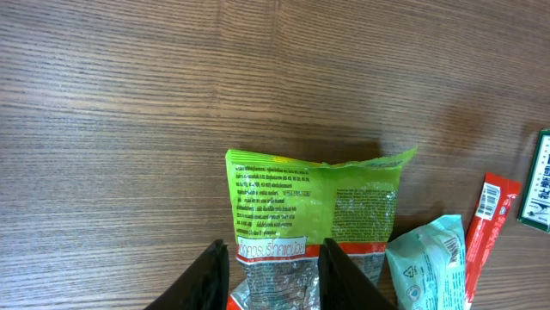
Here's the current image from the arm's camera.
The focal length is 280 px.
> Work out how far the green snack packet seen at [314, 207] is from the camera's viewpoint. Measure in centimeters. Return JSON.
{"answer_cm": 18.4}
> Estimate depth: pixel [118, 211]. Measure in centimeters. Return JSON.
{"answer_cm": 18.0}
> Depth of pixel [289, 183] from the viewer (centimeters)? Return JSON.
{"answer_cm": 17.8}
> how far away is pixel [174, 34] from the green snack packet seen at [314, 207]
Measure in centimeters. Return JSON.
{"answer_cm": 14.0}
